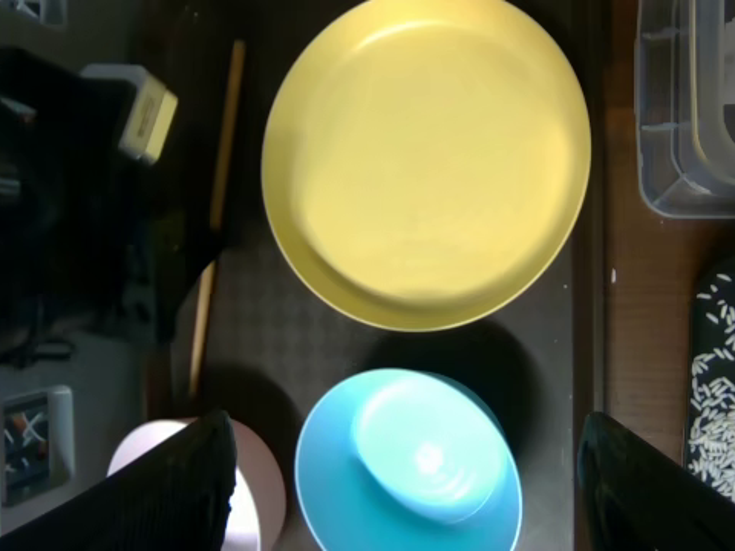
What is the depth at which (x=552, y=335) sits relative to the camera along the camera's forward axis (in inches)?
10.10

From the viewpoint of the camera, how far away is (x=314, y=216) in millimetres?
305

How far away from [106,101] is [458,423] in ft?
0.782

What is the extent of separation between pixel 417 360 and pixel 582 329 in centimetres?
9.3

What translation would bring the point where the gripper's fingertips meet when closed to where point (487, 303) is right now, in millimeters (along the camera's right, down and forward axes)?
(57, -20, 162)

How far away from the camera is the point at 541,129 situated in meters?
0.250

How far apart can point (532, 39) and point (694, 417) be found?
204 millimetres

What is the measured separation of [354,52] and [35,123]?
0.163 meters

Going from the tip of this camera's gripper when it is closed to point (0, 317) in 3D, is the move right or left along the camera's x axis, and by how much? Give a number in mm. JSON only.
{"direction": "left", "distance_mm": 148}

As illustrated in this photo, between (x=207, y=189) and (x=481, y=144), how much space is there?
0.187 meters

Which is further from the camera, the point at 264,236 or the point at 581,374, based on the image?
the point at 264,236

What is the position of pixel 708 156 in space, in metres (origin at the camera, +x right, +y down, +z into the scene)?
(0.107, -0.037, 0.147)

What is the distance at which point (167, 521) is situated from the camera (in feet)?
0.238

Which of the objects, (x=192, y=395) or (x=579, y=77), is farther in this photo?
(x=192, y=395)

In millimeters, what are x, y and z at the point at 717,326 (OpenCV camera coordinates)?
(168, 25, 226)

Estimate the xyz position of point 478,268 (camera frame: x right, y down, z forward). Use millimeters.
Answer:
(61, -4, 267)

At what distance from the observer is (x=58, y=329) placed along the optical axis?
225 millimetres

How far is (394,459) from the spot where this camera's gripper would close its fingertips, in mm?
211

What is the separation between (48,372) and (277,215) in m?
0.170

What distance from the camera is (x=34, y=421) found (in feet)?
1.014

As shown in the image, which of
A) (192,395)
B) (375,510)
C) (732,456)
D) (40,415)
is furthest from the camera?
(192,395)

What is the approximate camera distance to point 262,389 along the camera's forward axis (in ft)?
1.084

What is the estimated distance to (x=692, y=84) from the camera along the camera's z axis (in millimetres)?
146

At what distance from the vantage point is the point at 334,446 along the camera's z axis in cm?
28.6

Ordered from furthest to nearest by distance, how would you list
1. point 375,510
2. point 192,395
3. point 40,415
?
1. point 192,395
2. point 40,415
3. point 375,510

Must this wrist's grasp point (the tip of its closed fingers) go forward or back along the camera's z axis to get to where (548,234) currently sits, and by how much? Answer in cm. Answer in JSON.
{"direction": "forward", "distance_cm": 15.4}

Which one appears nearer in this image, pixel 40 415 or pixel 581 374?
pixel 581 374
